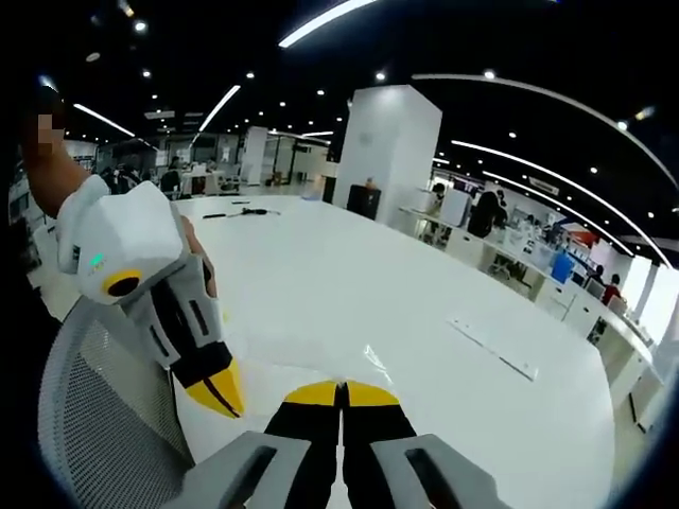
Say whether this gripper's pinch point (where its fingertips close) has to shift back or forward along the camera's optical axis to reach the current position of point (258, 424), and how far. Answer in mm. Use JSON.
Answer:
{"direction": "forward", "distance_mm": 89}

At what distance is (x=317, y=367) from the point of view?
327 millimetres

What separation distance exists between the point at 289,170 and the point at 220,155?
2293mm

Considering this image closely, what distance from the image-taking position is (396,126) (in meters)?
2.20

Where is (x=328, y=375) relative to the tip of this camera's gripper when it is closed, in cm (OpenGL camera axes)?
(-2.8, -10.3, -18.4)

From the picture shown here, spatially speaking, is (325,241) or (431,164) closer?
(325,241)

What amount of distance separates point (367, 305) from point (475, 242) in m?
2.02

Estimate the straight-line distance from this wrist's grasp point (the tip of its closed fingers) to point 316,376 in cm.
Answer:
20.9

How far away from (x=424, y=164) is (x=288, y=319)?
308.6cm

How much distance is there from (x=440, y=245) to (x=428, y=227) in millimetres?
415

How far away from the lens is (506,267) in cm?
349.6

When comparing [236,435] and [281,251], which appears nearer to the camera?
[236,435]

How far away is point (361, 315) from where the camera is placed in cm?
47.9

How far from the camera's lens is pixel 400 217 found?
2868mm

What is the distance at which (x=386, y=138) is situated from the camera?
91.79 inches

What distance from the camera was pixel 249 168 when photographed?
560.8cm

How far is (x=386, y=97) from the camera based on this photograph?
2131 millimetres

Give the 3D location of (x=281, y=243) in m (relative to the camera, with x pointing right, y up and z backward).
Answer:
(-0.203, 0.096, -0.766)

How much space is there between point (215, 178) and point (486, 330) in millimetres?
5442

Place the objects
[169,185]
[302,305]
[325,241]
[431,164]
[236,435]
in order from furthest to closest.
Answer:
[169,185] > [431,164] > [325,241] > [302,305] > [236,435]

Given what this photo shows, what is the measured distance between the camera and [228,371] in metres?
0.14

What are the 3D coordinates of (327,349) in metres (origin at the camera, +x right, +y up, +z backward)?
(-0.021, -0.135, -0.370)

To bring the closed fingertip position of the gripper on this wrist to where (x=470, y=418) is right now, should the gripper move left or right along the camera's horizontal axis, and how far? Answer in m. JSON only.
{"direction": "right", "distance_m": 0.199}

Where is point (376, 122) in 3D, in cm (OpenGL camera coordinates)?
(45.5, 186.0, -235.0)

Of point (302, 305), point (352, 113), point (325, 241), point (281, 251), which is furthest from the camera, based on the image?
point (352, 113)

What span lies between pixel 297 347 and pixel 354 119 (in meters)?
3.10

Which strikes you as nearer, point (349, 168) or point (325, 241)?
point (325, 241)
